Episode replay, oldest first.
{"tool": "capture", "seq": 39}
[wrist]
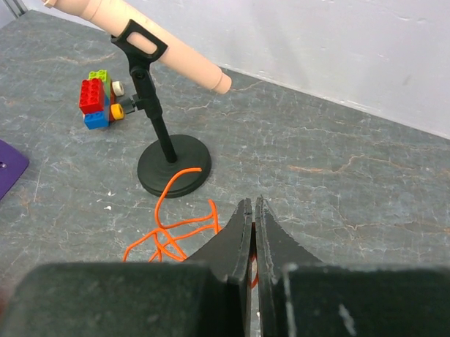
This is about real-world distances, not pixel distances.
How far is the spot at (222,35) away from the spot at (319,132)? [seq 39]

around 26.1 cm

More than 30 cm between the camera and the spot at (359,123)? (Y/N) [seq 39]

Y

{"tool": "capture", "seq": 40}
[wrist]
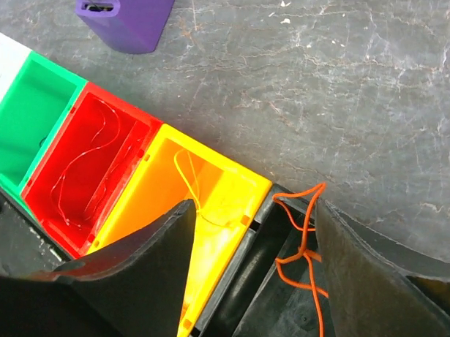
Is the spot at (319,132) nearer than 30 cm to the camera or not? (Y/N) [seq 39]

N

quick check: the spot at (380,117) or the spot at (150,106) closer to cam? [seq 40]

the spot at (380,117)

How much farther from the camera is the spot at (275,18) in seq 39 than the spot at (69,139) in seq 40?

14.8 cm

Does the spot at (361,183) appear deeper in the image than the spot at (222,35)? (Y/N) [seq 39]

N

